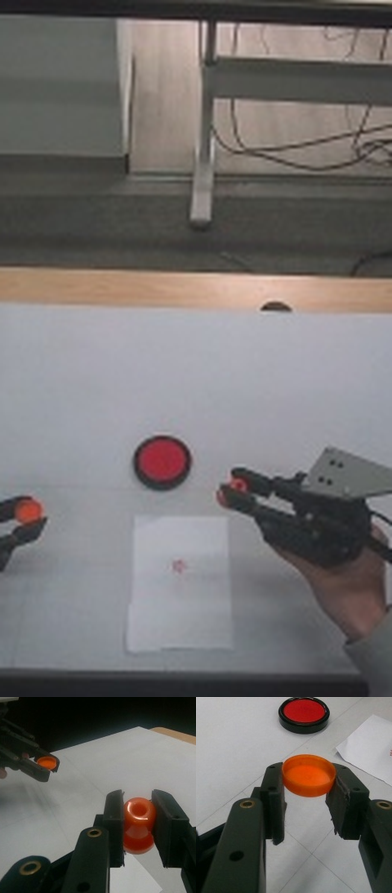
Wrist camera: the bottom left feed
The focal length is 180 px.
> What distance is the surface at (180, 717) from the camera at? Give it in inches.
The estimated depth of the surface at (180, 717) from the camera is 37.3 inches.
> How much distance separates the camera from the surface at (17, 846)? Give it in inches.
Along the camera's viewing axis, the surface at (17, 846) is 10.4 inches out.
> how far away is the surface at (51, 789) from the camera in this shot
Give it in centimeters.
Measured from the camera, the surface at (51, 789) is 37.0 centimeters away.
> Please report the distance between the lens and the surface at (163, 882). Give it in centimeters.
Seen from the camera, the surface at (163, 882) lies at a depth of 18.2 centimeters.
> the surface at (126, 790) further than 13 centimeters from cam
Yes
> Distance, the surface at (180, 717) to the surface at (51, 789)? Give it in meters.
Taking depth into account, the surface at (180, 717) and the surface at (51, 789) are 0.908 meters apart.
